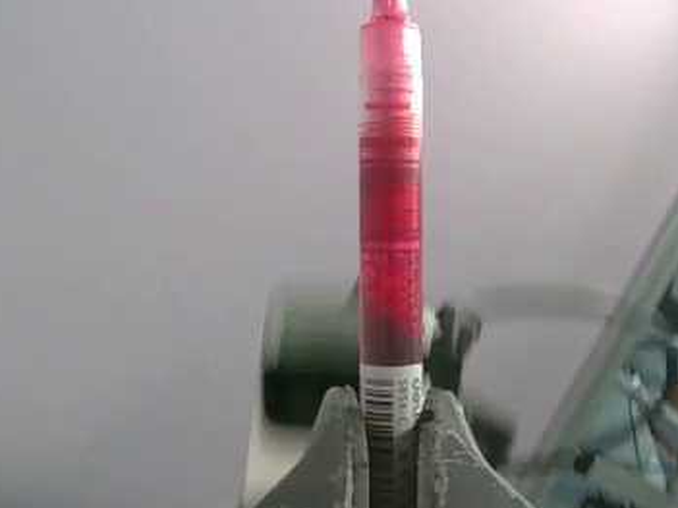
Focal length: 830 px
(1) distance from camera to the spot at <255, 82>, in meters?
Solution: Around 0.847 meters
(2) The spot at <624, 201> or the spot at <429, 507>: which one is farther away from the camera?
Solution: The spot at <624, 201>
(3) What's the range from the camera to the spot at <176, 56>, in meters?
Solution: Around 0.844 meters
